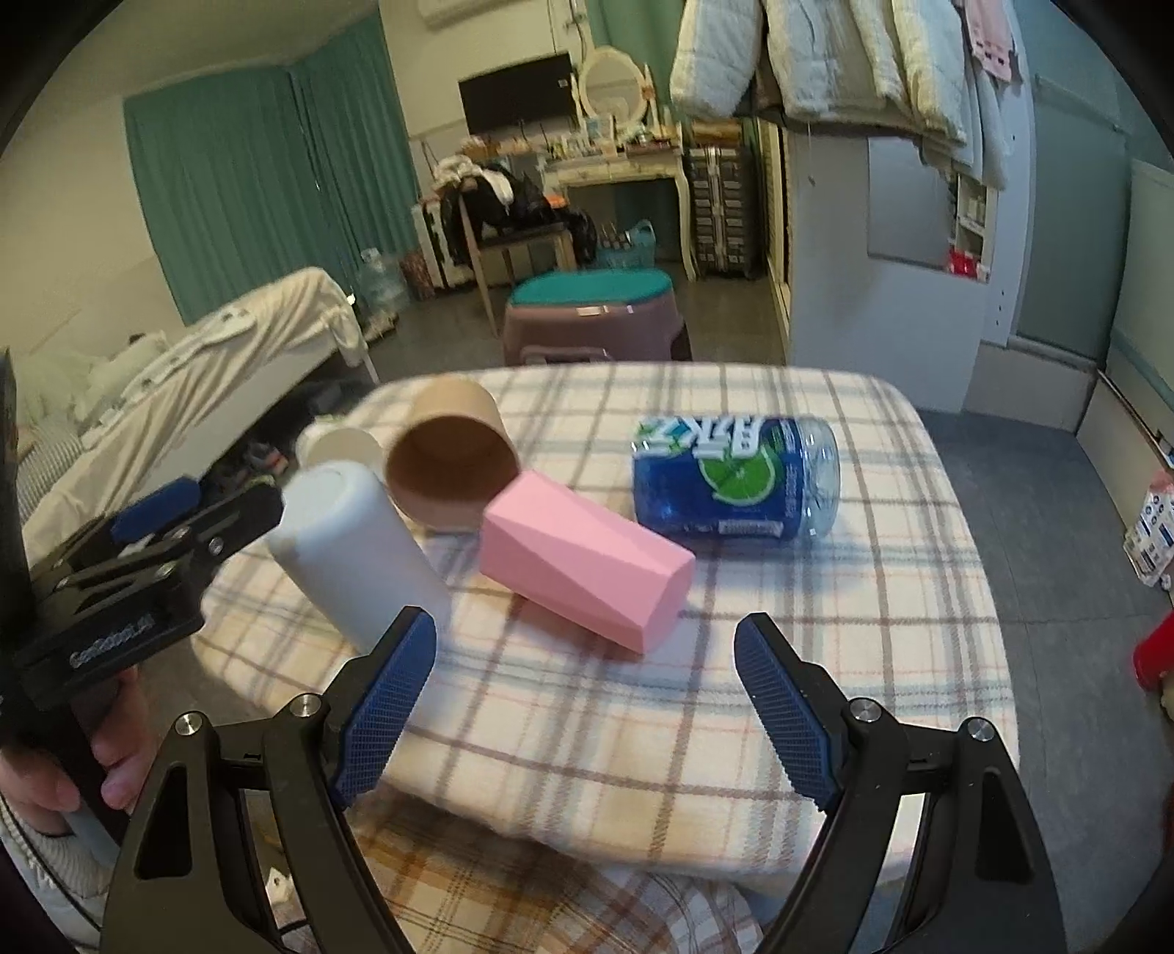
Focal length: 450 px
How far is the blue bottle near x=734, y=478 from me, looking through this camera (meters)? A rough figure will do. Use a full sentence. Relative to the camera, the blue bottle near x=734, y=478 sits at a depth of 0.22 m.
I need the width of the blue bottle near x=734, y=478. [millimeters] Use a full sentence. Edge to edge, the blue bottle near x=734, y=478 spans 66 mm.
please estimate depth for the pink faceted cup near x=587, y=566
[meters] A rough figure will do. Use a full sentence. The pink faceted cup near x=587, y=566 has a depth from the camera of 0.20 m.
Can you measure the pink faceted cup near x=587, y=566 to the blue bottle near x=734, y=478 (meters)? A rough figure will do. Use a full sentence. The pink faceted cup near x=587, y=566 and the blue bottle near x=734, y=478 are 0.09 m apart.
